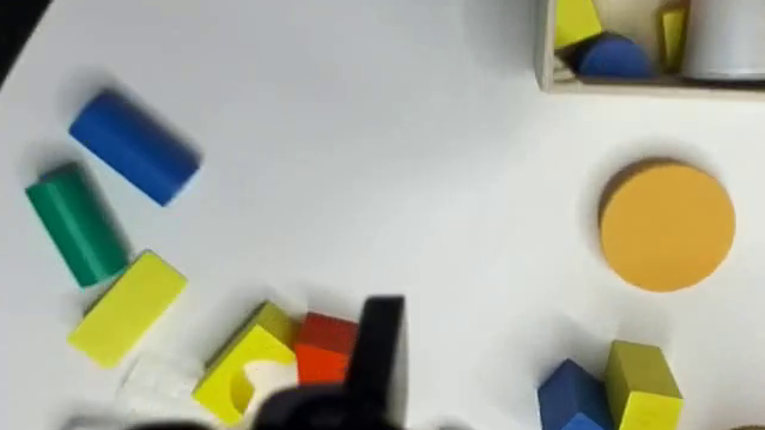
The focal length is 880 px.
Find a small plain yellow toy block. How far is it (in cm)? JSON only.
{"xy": [140, 296], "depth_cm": 48.0}
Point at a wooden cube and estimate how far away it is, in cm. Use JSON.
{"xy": [327, 335], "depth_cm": 48.4}
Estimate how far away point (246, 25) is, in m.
0.44
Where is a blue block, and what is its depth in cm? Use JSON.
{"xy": [571, 395], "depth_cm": 47.3}
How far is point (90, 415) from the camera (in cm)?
50.6
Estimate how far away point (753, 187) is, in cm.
48.4
